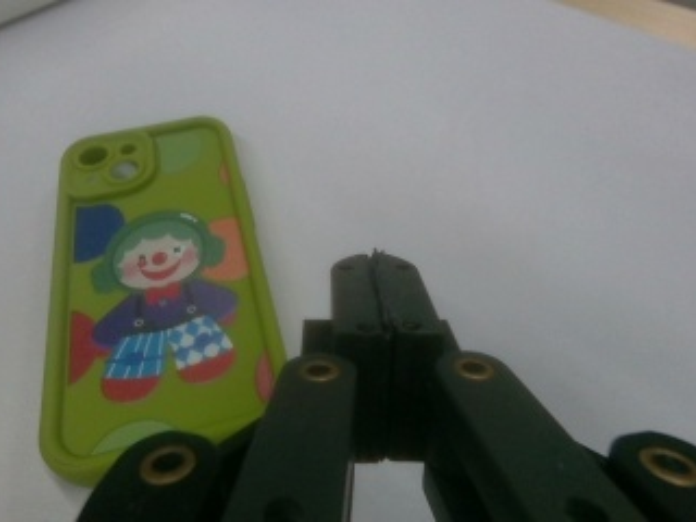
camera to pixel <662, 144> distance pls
Approximately 23.2 centimetres
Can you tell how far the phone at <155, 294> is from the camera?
Approximately 16.2 centimetres
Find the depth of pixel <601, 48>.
Approximately 27.7 centimetres
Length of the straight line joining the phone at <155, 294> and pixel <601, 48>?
Approximately 27.7 centimetres
